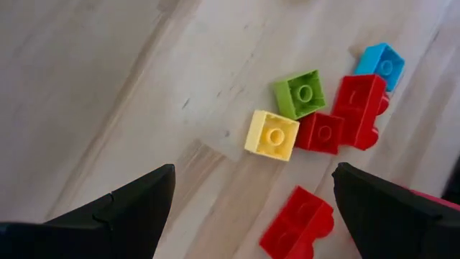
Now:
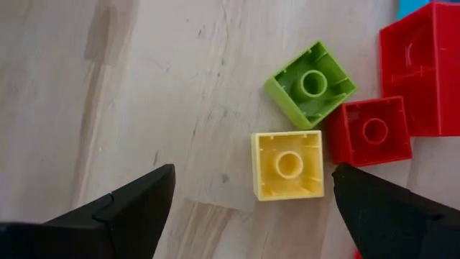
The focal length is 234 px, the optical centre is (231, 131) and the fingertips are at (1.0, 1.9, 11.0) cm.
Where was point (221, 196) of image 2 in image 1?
[220, 145]
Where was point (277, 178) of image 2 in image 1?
[265, 143]
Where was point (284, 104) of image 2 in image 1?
[282, 99]
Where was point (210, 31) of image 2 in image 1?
[252, 30]
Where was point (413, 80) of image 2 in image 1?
[351, 112]
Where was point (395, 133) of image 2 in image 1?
[333, 138]
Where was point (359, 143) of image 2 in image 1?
[314, 137]
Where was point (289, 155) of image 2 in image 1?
[278, 131]
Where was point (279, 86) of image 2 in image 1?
[287, 88]
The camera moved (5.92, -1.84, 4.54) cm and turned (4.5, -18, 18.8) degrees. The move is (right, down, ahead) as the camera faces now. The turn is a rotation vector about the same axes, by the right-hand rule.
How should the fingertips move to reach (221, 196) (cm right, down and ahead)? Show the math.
In image 1: (220, 145)
Lens distortion: small
Without the rotation = (220, 145) rotated by (-4.5, 18, -18.8) degrees = (303, 155)
Parallax in x = 303 − 221 = 82 px
Pixels from centre = 303 − 231 = 72 px
Depth = (focal length × move right − pixels from centre × move ahead) / parallax = (234 × 5.92 − 72 × 4.54) / 82 = (1385.28 − 326.88) / 82 = 1058.4 / 82 = 12.9 cm
Right of the camera = (x − centre x) × depth / focal length = (221 − 231) × 12.9 / 234 = -0.6 cm
Down from the camera = (y − centre y) × depth / focal length = (196 − 131) × 12.9 / 234 = 3.6 cm
Offset = (right, down, depth) − fingertips = (-0.6, 3.6, 12.9) − (1.0, 1.9, 11.0) = (-1.6, 1.7, 1.9) cm
If I closed now, would that point be between the fingertips? no
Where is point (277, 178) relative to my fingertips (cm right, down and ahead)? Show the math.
In image 1: (265, 143)
Lens distortion: small
Without the rotation = (265, 143) rotated by (-4.5, 18, -18.8) degrees = (351, 138)
Parallax in x = 351 − 277 = 74 px
Pixels from centre = 351 − 231 = 120 px
Depth = (focal length × move right − pixels from centre × move ahead) / parallax = (234 × 5.92 − 120 × 4.54) / 74 = (1385.28 − 544.8) / 74 = 840.48 / 74 = 11.4 cm
Right of the camera = (x − centre x) × depth / focal length = (277 − 231) × 11.4 / 234 = 2.2 cm
Down from the camera = (y − centre y) × depth / focal length = (178 − 131) × 11.4 / 234 = 2.3 cm
Offset = (right, down, depth) − fingertips = (2.2, 2.3, 11.4) − (1.0, 1.9, 11.0) = (1.2, 0.4, 0.4) cm
If I closed now, would that point be between the fingertips? yes
